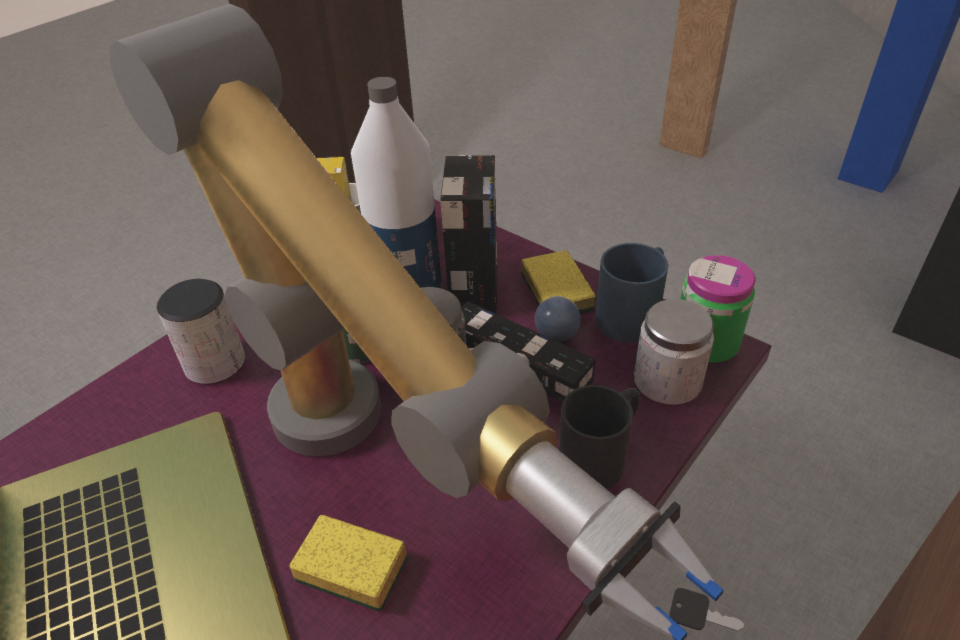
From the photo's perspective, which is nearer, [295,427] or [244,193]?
[244,193]

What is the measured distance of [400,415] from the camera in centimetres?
62.5

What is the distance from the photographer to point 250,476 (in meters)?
0.79

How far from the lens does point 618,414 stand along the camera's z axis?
0.77 m

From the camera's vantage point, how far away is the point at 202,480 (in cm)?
77.5

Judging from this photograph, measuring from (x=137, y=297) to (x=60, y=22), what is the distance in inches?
115.54

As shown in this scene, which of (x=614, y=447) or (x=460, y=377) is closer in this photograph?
(x=460, y=377)

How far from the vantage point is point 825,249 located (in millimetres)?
2582

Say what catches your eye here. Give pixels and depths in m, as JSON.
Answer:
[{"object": "can", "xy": [201, 330], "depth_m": 0.835}, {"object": "box", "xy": [470, 229], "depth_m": 0.871}]

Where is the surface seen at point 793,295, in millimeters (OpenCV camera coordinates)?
(1019, -80, 2409)

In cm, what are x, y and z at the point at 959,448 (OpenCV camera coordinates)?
(125.5, 33.6, 194.1)

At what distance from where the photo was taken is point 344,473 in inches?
31.12

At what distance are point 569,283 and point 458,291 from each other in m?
0.15

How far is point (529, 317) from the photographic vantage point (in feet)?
3.16

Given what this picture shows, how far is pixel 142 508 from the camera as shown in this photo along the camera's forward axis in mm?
752

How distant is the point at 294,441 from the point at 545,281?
383 millimetres

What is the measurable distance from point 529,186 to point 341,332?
227.0 centimetres
